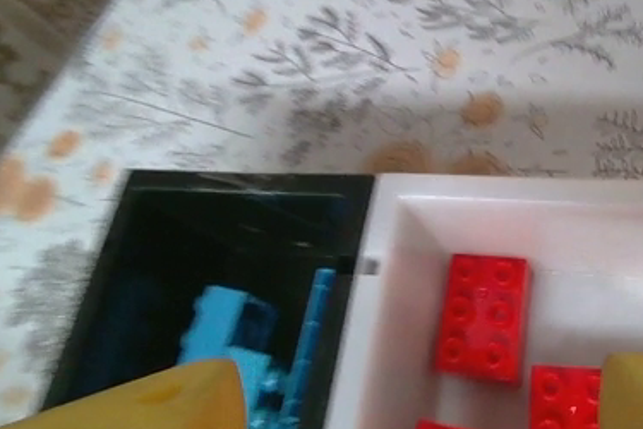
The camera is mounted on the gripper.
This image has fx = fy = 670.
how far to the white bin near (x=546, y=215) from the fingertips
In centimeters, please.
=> around 14.2 cm
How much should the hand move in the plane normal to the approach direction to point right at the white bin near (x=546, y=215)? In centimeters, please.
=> right by 4.5 cm, down by 5.1 cm
